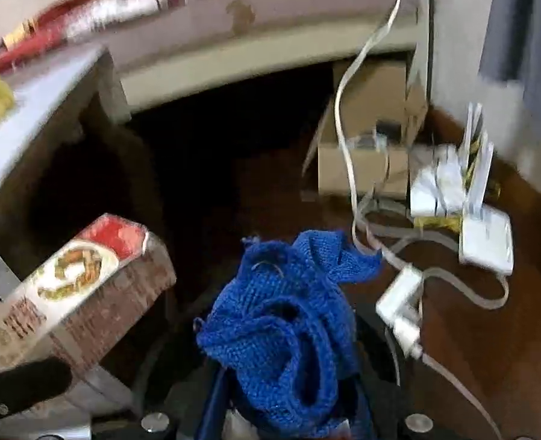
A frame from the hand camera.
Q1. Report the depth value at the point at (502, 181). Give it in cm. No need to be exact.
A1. It's about 72 cm away.

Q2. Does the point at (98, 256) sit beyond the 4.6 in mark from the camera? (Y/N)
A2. Y

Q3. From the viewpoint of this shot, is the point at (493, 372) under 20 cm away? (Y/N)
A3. N

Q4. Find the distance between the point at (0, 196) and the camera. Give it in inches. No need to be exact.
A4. 8 in.

